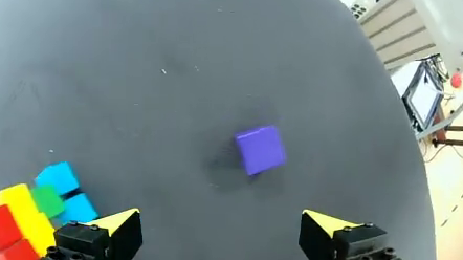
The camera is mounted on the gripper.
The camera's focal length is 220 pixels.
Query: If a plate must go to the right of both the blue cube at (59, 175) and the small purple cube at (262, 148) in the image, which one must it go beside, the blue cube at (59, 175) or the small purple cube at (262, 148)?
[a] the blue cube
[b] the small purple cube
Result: [b]
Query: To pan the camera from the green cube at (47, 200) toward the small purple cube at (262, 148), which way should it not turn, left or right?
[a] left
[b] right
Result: [a]
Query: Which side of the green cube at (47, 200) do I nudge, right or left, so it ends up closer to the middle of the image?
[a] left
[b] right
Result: [a]
